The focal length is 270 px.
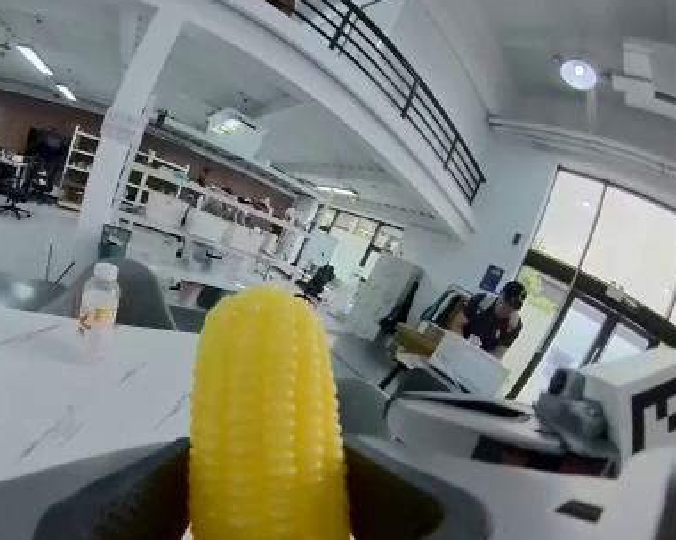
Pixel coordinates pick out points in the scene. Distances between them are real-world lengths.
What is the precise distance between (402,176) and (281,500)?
3733mm

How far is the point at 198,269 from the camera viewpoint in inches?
95.67

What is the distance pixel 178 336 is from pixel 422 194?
3.759 meters

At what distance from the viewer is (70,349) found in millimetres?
327

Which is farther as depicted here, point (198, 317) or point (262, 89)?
point (262, 89)

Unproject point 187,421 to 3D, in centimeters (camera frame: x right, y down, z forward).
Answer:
(-24.7, 26.2, 36.2)

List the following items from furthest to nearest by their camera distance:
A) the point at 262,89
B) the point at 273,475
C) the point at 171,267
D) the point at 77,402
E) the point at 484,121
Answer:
the point at 484,121, the point at 262,89, the point at 171,267, the point at 77,402, the point at 273,475

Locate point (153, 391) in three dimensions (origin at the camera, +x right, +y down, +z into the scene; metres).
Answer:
(-0.327, 0.222, 0.377)

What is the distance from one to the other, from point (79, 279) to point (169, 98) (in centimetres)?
444.3

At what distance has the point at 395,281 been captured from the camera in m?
5.193

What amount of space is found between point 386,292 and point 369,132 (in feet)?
10.112

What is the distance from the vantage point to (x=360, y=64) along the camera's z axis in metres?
2.733

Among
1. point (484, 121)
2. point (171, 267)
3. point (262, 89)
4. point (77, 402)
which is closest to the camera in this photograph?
point (77, 402)

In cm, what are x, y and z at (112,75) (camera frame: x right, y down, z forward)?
(-327.9, -334.8, 288.2)

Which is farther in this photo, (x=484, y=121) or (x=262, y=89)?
(x=484, y=121)

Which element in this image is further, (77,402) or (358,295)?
(358,295)

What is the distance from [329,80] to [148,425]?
2910 millimetres

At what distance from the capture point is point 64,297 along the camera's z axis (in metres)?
0.558

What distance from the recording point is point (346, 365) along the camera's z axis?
320.9cm

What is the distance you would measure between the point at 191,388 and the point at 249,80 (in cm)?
355.8

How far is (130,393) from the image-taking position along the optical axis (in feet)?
1.109

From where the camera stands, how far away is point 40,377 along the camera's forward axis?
23.4 centimetres

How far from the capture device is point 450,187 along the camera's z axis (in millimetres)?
4068
